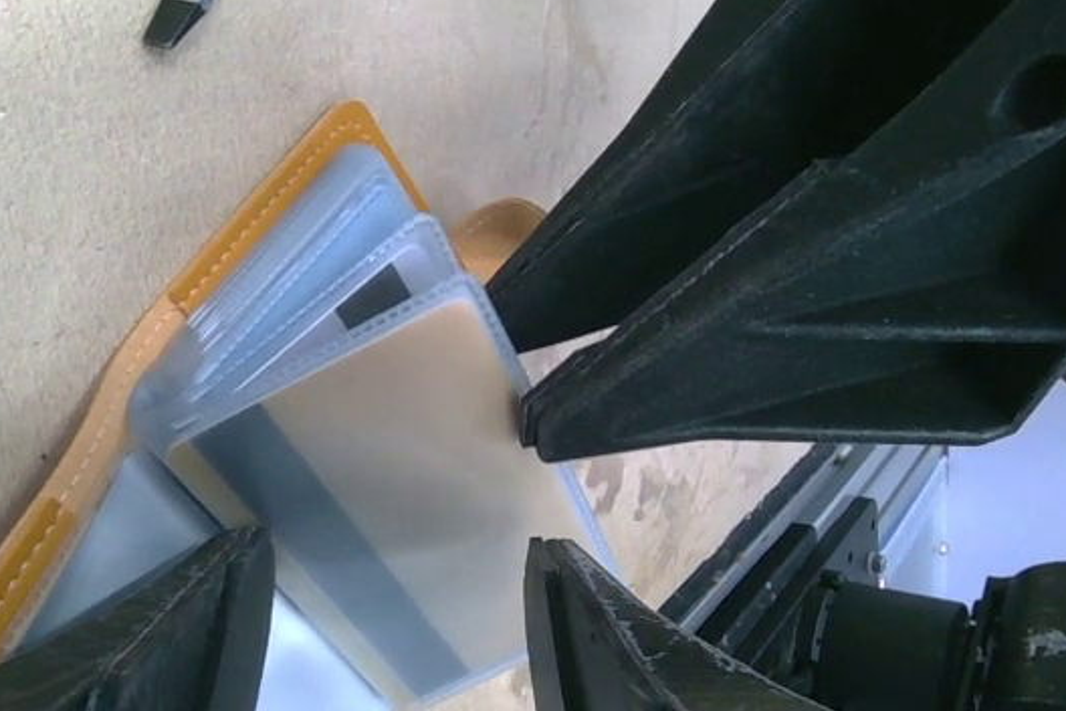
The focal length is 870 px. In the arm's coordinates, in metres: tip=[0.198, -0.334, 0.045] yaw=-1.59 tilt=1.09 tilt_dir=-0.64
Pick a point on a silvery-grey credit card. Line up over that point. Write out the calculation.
Silvery-grey credit card: pixel (384, 483)
Where the gripper would land: (342, 543)
Offset right in the picture ~ 0.002 m
Offset up in the picture ~ 0.011 m
Picture right, in the arm's axes = (cos(yaw), sin(yaw)) = (cos(-1.59), sin(-1.59)) = (-0.019, -1.000)
Picture up, in the arm's axes = (-sin(yaw), cos(yaw)) = (1.000, -0.019)
Move = offset right * picture right + offset up * picture up = 0.002 * (-0.019, -1.000) + 0.011 * (1.000, -0.019) = (0.011, -0.002) m
Target = tip + move = (0.198, -0.334) + (0.011, -0.002) = (0.209, -0.336) m
Length of the move = sqrt(0.011**2 + (-0.002)**2) = 0.011 m
Lined up already (within 0.02 m)? 0.011 < 0.02, so yes
